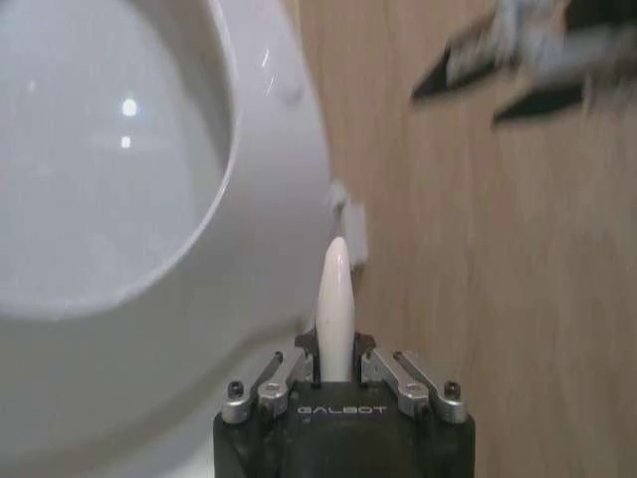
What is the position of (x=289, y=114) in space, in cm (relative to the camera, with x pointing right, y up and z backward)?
(-2.4, 8.1, -26.8)

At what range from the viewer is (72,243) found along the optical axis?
0.234 meters

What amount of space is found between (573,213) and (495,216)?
0.093 meters

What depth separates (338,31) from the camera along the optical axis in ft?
2.265

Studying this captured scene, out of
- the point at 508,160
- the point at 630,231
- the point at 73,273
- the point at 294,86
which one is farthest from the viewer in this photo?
the point at 508,160

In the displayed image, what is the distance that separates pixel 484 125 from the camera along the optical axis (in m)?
0.467

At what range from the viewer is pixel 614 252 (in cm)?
36.3

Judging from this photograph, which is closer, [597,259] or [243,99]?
[243,99]

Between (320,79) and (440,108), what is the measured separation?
0.314 meters

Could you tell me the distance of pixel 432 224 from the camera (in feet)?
1.768

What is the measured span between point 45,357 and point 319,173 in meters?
0.203

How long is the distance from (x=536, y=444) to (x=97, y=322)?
526 millimetres

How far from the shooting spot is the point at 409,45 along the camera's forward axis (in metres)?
0.558

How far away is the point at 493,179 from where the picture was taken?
46.0 cm

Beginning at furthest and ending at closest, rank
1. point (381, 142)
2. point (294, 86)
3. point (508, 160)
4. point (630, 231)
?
point (381, 142) → point (508, 160) → point (630, 231) → point (294, 86)

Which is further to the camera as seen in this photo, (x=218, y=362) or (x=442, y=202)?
(x=442, y=202)

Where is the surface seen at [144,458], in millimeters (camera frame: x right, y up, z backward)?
(-116, -108, -215)

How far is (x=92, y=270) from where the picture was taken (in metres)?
0.237

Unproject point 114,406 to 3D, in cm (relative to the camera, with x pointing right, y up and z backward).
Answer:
(-12.4, -7.5, -19.5)

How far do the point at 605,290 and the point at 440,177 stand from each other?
0.788 ft

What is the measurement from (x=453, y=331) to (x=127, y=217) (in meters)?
0.472

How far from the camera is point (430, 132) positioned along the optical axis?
1.750 ft

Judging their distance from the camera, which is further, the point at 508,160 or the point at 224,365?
the point at 508,160
